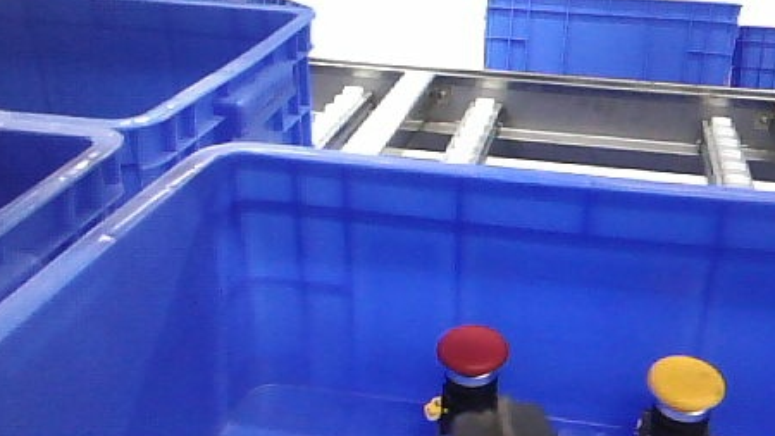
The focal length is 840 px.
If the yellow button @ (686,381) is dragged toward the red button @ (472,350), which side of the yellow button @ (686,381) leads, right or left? left
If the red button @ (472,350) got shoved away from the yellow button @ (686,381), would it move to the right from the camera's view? no
